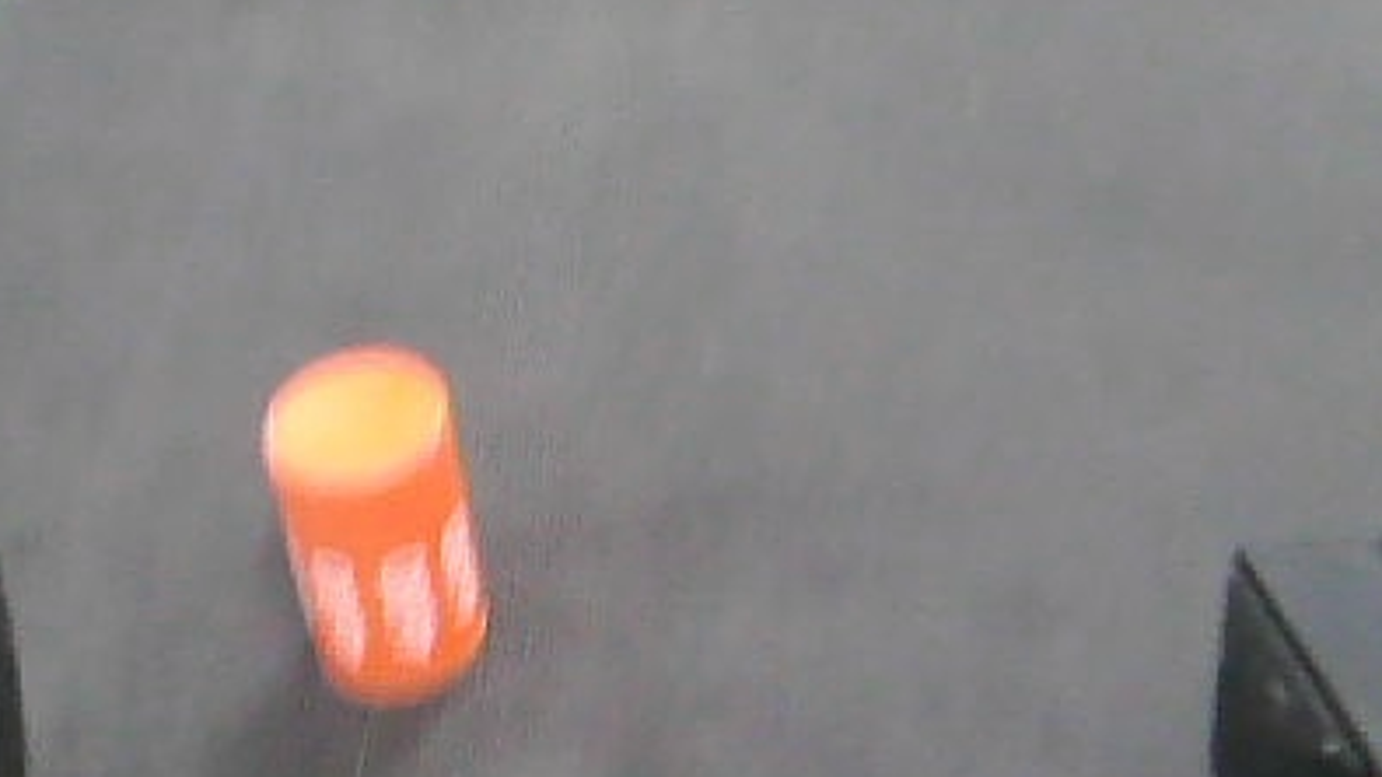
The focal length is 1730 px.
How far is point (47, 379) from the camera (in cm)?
57.1
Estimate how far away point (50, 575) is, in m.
0.500
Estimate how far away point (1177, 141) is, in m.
0.638
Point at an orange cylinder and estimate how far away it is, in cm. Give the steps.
Position in the image: (355, 442)
Edge pixels: (287, 544), (466, 510)
Apparent span = sqrt((466 - 287)**2 + (544 - 510)**2) = 182 px
Actual span ~ 4.5 cm
Depth = focal length * actual span / apparent span = 1730 * 4.5 / 182 = 42.8 cm
